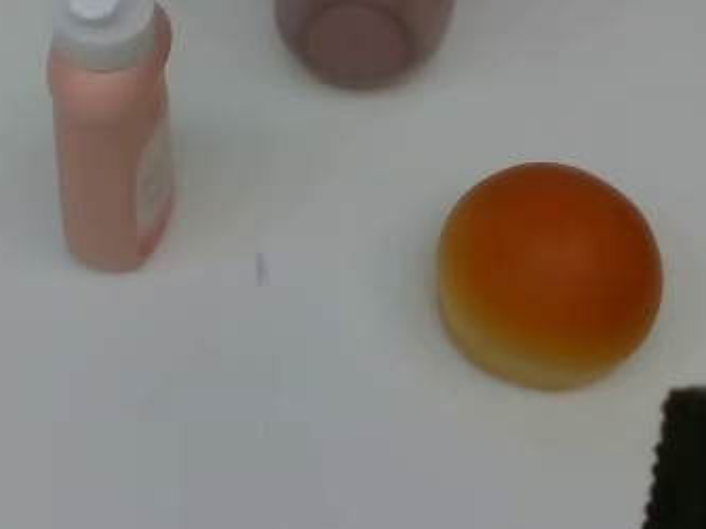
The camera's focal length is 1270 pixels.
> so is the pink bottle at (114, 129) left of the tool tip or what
Yes
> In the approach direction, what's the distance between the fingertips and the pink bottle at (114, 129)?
Around 8.7 in
